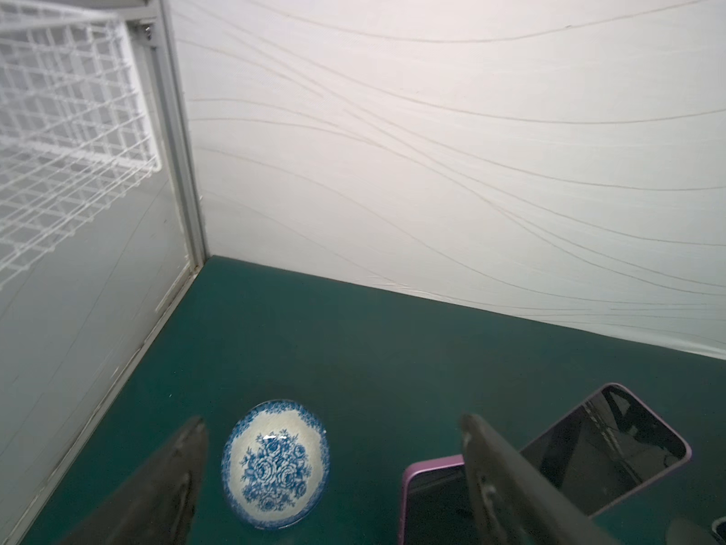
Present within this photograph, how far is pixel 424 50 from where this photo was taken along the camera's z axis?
0.394m

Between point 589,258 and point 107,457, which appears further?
point 589,258

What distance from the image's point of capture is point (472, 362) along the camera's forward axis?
0.540m

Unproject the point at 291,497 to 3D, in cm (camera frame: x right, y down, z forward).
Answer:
(-8.1, 23.4, 34.0)

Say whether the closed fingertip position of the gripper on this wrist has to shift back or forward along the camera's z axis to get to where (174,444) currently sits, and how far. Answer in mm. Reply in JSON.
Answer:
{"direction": "back", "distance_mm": 21}

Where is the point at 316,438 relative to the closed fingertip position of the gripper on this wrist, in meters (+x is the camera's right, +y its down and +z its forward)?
(-0.048, 0.137, 0.269)

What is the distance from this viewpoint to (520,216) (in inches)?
20.59

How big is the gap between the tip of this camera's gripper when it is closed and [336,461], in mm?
343

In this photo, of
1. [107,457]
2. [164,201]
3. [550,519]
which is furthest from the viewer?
[164,201]

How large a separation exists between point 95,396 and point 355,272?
1.428 feet

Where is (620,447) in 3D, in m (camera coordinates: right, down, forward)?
(0.247, 0.158, 0.326)

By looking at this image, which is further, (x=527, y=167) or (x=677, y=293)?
(x=677, y=293)

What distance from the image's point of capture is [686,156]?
46.3 cm

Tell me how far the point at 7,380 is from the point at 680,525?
772mm

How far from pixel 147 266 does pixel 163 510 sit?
48.9cm

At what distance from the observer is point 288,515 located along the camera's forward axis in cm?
31.0

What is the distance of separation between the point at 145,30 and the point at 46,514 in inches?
20.23

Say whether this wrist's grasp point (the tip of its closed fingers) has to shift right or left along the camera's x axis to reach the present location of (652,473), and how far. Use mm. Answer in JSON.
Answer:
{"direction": "right", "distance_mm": 269}

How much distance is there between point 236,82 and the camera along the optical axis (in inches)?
16.22

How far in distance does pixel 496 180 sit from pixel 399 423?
1.207 ft

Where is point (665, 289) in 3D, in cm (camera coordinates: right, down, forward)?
(53.0, 2.7, 59.6)

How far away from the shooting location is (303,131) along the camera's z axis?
17.75 inches

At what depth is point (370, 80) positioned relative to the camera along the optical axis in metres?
0.413

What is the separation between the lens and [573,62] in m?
0.400

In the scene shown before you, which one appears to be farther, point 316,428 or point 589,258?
point 589,258

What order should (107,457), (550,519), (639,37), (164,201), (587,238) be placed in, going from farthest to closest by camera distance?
(587,238) > (164,201) > (639,37) > (107,457) > (550,519)

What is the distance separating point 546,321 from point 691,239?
0.780ft
